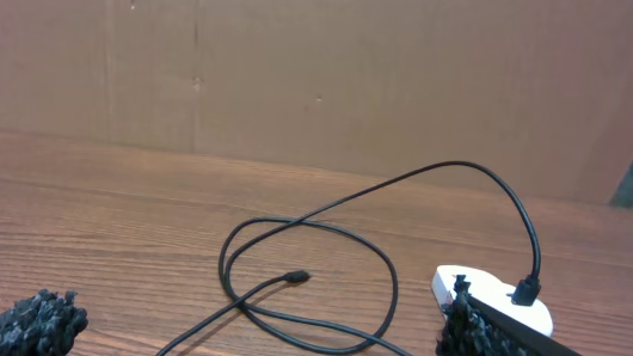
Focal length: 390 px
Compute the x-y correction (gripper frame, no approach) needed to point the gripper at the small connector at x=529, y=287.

right: 197 mm, down: 124 mm

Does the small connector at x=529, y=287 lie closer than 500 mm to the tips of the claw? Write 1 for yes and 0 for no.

1

